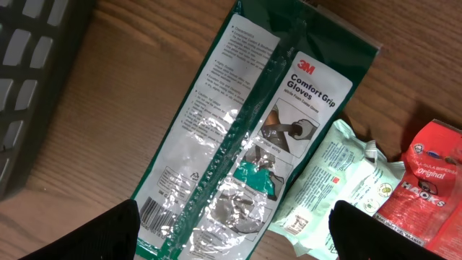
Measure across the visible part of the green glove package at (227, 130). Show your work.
Physical span ≈ 12.9 cm
Opposite edges: (182, 102), (297, 174)
Span in the image = √((297 − 182)² + (174 − 102)²) = 136 px
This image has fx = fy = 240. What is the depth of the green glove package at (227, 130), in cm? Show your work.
Distance = focal length × physical span / span in the image = 240 × 12.9 / 136 = 22.8 cm
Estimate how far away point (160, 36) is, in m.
0.229
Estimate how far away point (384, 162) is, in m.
0.216
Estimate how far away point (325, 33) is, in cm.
21.6
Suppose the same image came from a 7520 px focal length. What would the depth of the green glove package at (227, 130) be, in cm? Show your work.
Distance = focal length × physical span / span in the image = 7520 × 12.9 / 136 = 713.3 cm
